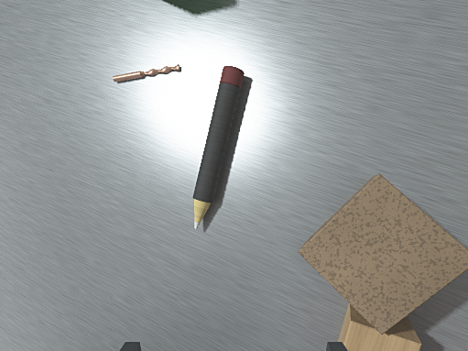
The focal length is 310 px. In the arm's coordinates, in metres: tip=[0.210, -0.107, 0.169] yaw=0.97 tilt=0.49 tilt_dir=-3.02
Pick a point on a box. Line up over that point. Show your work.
Box: at (385, 254)
Where the gripper would land: (298, 257)
Error right in the image ≈ 0.062 m
Error up in the image ≈ 0.017 m
Image right, in the arm's axes = (cos(yaw), sin(yaw)) = (cos(0.97), sin(0.97)) = (0.565, 0.825)
Image up, in the arm's axes = (-sin(yaw), cos(yaw)) = (-0.825, 0.565)
Move = error right × image right + error up × image up = 0.062 × (0.565, 0.825) + 0.017 × (-0.825, 0.565) = (0.021, 0.061) m
Goal = tip + move = (0.210, -0.107) + (0.021, 0.061) = (0.231, -0.046) m
Distance to move = √(0.021² + 0.061²) = 0.065 m
Lined up before moving (within 0.02 m)? 0.065 ≥ 0.02, so no
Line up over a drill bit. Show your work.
Drill bit: at (144, 73)
Where the gripper would land: (298, 257)
Error right in the image ≈ -0.149 m
Error up in the image ≈ 0.171 m
Image right, in the arm's axes = (cos(yaw), sin(yaw)) = (cos(0.97), sin(0.97)) = (0.565, 0.825)
Image up, in the arm's axes = (-sin(yaw), cos(yaw)) = (-0.825, 0.565)
Move = error right × image right + error up × image up = -0.149 × (0.565, 0.825) + 0.171 × (-0.825, 0.565) = (-0.225, -0.026) m
Goal = tip + move = (0.210, -0.107) + (-0.225, -0.026) = (-0.015, -0.133) m
Distance to move = √((-0.225)² + (-0.026)²) = 0.226 m
Lined up before moving (within 0.02 m)? 0.226 ≥ 0.02, so no
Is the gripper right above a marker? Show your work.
Marker: at (217, 139)
Where the gripper would land: (298, 257)
Error right in the image ≈ -0.067 m
Error up in the image ≈ 0.101 m
Image right, in the arm's axes = (cos(yaw), sin(yaw)) = (cos(0.97), sin(0.97)) = (0.565, 0.825)
Image up, in the arm's axes = (-sin(yaw), cos(yaw)) = (-0.825, 0.565)
Move = error right × image right + error up × image up = -0.067 × (0.565, 0.825) + 0.101 × (-0.825, 0.565) = (-0.121, 0.002) m
Goal = tip + move = (0.210, -0.107) + (-0.121, 0.002) = (0.089, -0.105) m
Distance to move = √((-0.121)² + 0.002²) = 0.121 m
Lined up (within 0.02 m)? 0.121 ≥ 0.02, so no
